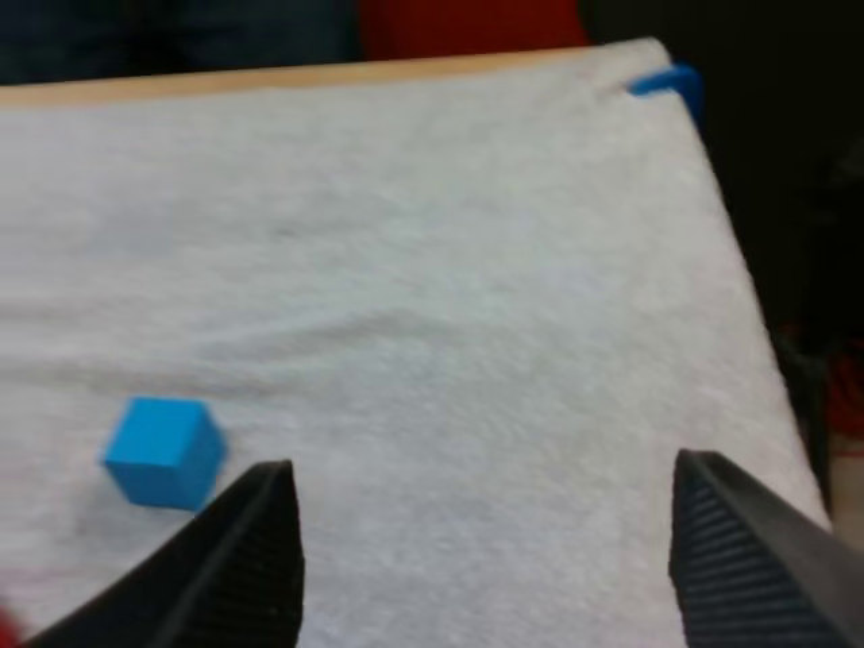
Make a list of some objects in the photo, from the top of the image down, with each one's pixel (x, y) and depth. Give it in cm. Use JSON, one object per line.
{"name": "blue clamp", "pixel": [685, 80], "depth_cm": 63.0}
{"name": "white cloth", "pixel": [483, 321], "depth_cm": 47.8}
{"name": "blue cube", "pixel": [165, 452], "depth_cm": 38.5}

